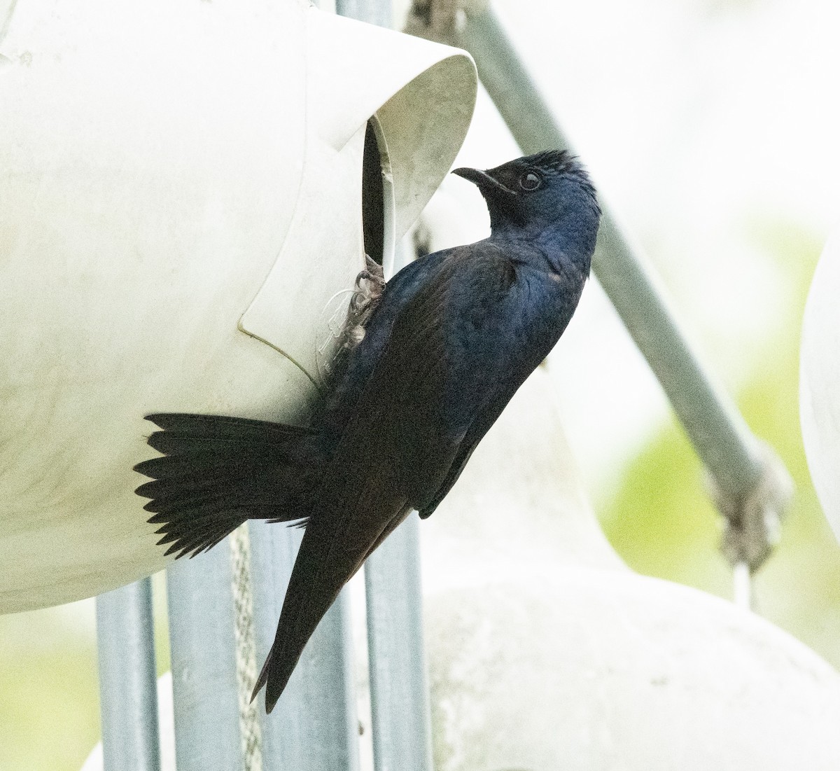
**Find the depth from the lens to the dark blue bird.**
Roughly 0.655 metres.

